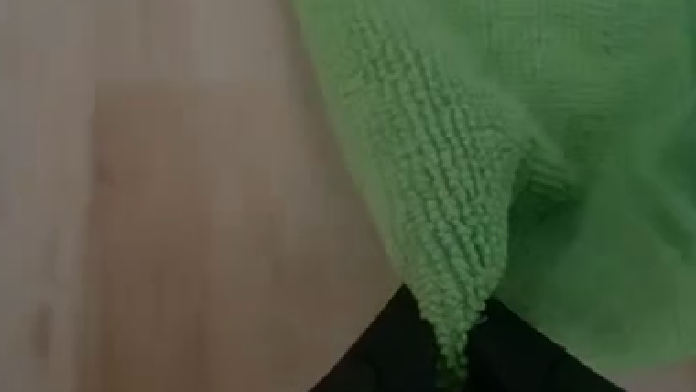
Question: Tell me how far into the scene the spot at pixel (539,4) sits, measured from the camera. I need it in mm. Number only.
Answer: 115

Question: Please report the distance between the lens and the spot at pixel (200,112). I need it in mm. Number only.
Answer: 114

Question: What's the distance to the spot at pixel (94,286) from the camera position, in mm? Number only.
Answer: 107

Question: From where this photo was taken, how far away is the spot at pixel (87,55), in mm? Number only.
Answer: 113

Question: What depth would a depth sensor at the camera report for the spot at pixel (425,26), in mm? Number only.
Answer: 107

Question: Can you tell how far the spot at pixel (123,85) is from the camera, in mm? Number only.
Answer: 113

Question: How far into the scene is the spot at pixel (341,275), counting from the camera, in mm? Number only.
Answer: 112

